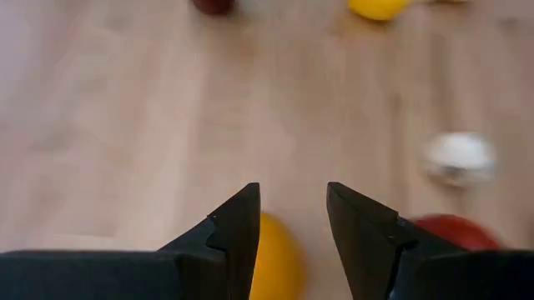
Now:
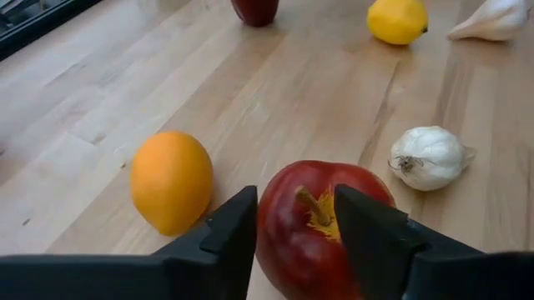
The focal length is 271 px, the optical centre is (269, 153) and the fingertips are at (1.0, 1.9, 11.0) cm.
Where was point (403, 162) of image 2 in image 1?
[449, 170]
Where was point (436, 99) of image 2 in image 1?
[431, 85]
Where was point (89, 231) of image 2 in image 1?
out of view
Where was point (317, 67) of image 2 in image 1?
[314, 62]
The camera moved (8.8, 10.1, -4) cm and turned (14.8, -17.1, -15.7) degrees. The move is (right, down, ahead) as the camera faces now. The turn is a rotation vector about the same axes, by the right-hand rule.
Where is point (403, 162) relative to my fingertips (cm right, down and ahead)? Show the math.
Same point in image 1: (449, 170)
Lens distortion: small
With the camera's turn undone = (449, 170) rotated by (-14.8, 17.1, 15.7) degrees = (597, 346)
Shift in x = 597 - 403 = 194 px
Pixels from centre = 597 - 269 = 328 px
Depth = (focal length · move right - pixels from centre · move ahead) / shift = (271 · 8.8 - 328 · (-4)) / 194 = (2384.8 - (-1312)) / 194 = 3696.8 / 194 = 19.1 cm
Right of the camera = (x - centre x) · depth / focal length = (403 - 269) · 19.1 / 271 = 9.4 cm
Down from the camera = (y - centre y) · depth / focal length = (162 - 153) · 19.1 / 271 = 0.6 cm
Offset = (right, down, depth) - fingertips = (9.4, 0.6, 19.1) - (1.0, 1.9, 11.0) = (8.4, -1.3, 8.1) cm
Between the fingers? no
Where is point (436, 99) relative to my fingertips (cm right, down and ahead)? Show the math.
Same point in image 1: (431, 85)
Lens distortion: small
With the camera's turn undone = (431, 85) rotated by (-14.8, 17.1, 15.7) degrees = (573, 219)
Shift in x = 573 - 436 = 137 px
Pixels from centre = 573 - 269 = 304 px
Depth = (focal length · move right - pixels from centre · move ahead) / shift = (271 · 8.8 - 304 · (-4)) / 137 = (2384.8 - (-1216)) / 137 = 3600.8 / 137 = 26.3 cm
Right of the camera ≈ 16.5 cm
Down from the camera ≈ -5.3 cm
Offset = (right, down, depth) - fingertips = (16.5, -5.3, 26.3) - (1.0, 1.9, 11.0) = (15.5, -7.2, 15.3) cm
Between the fingers? no
